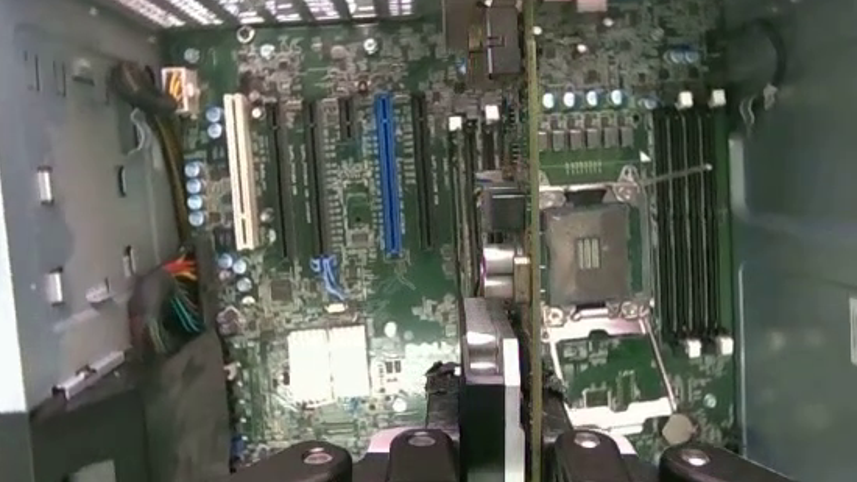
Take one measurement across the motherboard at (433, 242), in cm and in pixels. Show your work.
Real size ≈ 30.3 cm
Edge pixels: (214, 270), (724, 205)
Size in pixels = √((724 - 214)² + (270 - 205)²) = 514 px
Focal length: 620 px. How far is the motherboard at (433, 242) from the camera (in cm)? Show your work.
Depth = focal length · real size / size in pixels = 620 · 30.3 / 514 = 36.5 cm
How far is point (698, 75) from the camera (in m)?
0.367
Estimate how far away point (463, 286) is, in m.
0.362
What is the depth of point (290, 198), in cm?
35.1
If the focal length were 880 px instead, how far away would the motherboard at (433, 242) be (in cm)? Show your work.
Depth = focal length · real size / size in pixels = 880 · 30.3 / 514 = 51.9 cm
